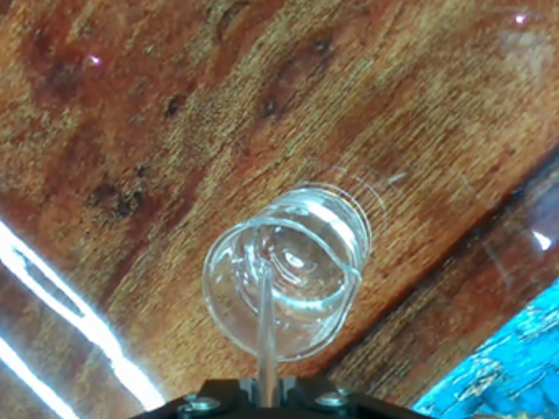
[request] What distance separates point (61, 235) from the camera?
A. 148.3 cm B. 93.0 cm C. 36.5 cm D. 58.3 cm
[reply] D.
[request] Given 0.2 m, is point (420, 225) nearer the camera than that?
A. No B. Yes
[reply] A.
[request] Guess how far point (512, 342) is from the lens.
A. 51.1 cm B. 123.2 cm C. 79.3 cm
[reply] A.
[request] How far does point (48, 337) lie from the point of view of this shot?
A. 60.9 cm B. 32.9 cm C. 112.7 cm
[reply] A.
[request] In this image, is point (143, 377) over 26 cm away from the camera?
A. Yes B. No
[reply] A.
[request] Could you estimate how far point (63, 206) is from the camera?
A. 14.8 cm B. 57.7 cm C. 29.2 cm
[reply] B.
